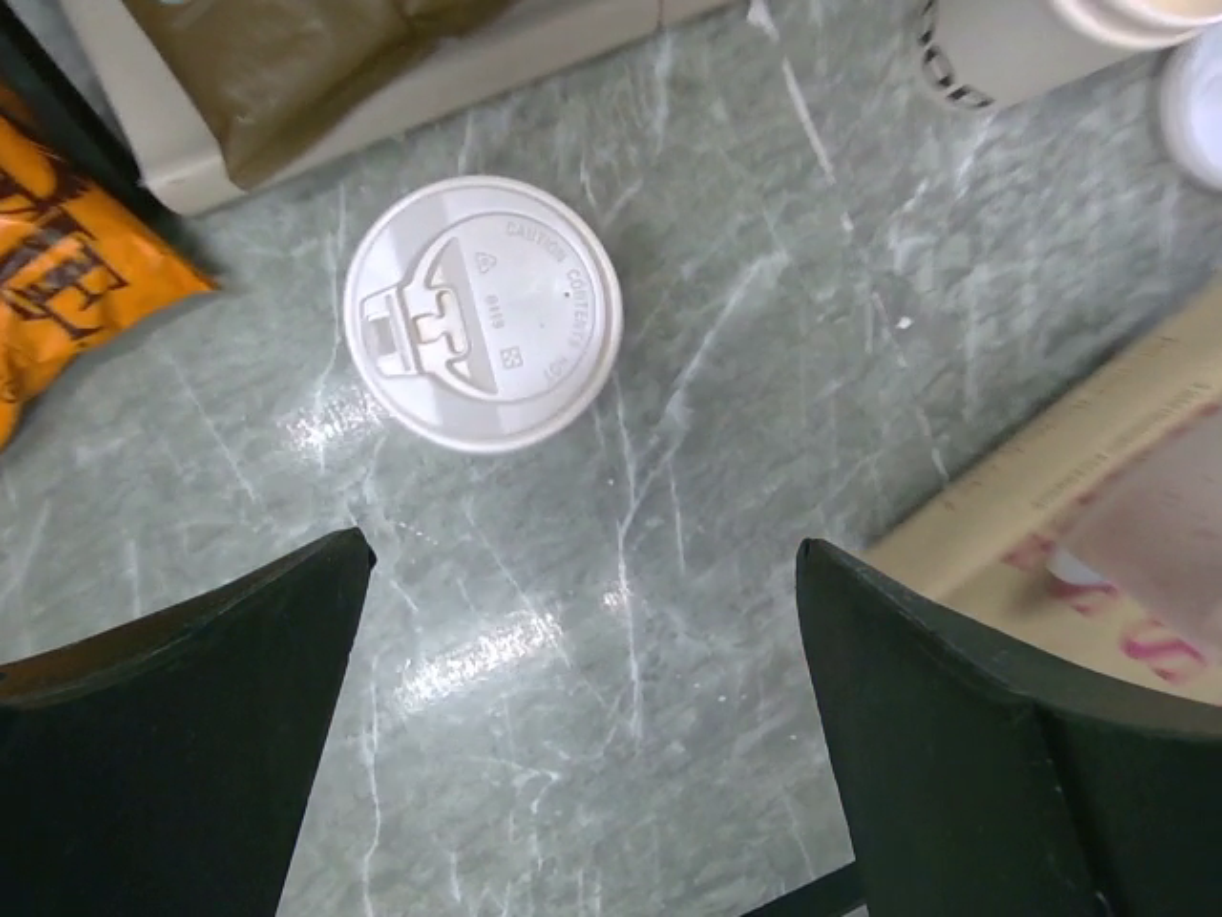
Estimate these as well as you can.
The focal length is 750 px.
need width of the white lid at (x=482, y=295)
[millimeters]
About 87 millimeters, judging by the image.

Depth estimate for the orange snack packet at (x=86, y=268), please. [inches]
Estimated at 11.4 inches.

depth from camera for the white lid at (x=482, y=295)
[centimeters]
23.6 centimeters, roughly.

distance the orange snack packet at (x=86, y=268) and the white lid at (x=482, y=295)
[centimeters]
Estimated: 17.5 centimeters.

